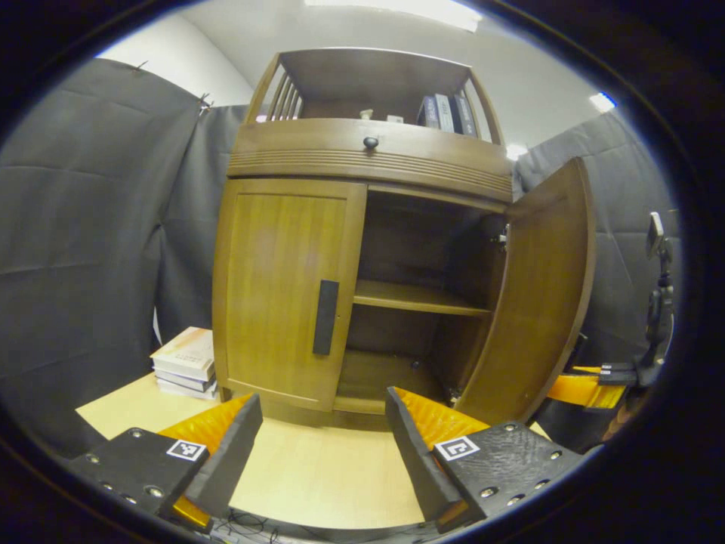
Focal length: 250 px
**From the shoe cabinet @ (368,162), how far is point (416,386) (inches)? Digits only.**
25.0

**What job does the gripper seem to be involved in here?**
It seems to be opening or closing the doors of a small wooden cabinet.

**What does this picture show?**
It shows a brown wooden cabinet with one door open, standing on a light surface beside a stack of books, with dark curtains behind and gripper jaws in front.

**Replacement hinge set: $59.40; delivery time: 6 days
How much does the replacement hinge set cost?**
The replacement hinge set costs $59.40.

**In this picture, how far from the camera is point (416,386) (inches)? Digits only.**
23.6

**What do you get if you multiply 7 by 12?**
84

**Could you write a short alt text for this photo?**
A fisheye view past two gripper jaws of a wooden cabinet with its right door open.

**What's the distance to point (411,186) from the camera position (inches)? Digits only.**
16.5

**Is point (210,119) set back farther from the camera than the shoe cabinet @ (368,162)? Answer yes or no.**
yes

